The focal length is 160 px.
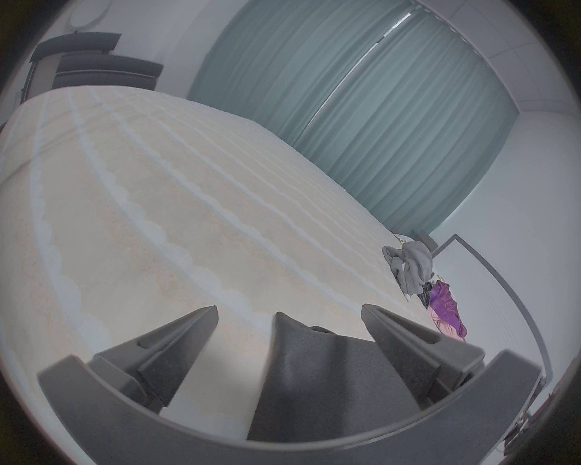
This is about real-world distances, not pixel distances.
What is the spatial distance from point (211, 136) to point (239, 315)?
1.224ft

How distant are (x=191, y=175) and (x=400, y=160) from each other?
1616 millimetres

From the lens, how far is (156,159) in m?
0.149

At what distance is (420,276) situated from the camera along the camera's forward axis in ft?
1.124

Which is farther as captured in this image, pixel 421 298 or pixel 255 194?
pixel 421 298

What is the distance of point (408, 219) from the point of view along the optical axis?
137.6 centimetres

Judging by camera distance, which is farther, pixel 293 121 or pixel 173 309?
pixel 293 121

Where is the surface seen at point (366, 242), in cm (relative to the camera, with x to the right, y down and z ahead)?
(22.8, 2.7, 43.9)

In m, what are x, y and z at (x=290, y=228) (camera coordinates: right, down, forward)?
(0.001, -0.006, 0.225)

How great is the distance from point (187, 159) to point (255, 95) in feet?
5.326

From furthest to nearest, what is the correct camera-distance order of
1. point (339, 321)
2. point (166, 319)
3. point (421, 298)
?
1. point (421, 298)
2. point (339, 321)
3. point (166, 319)

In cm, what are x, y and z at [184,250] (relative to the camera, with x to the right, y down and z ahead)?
(-8.2, 1.4, 10.8)

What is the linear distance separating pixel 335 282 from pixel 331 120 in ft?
4.860

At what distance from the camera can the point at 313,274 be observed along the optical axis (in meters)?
0.184

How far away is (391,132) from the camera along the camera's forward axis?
3.560 feet

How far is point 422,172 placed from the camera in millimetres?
1137

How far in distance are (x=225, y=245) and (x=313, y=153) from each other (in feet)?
4.781

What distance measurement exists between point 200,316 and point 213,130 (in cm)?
43.9

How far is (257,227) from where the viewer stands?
0.598 feet

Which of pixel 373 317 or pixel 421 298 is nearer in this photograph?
pixel 373 317

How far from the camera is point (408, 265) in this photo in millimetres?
384

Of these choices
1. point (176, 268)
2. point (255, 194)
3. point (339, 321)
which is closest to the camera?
point (176, 268)

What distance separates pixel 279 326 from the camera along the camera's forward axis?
10.9 cm
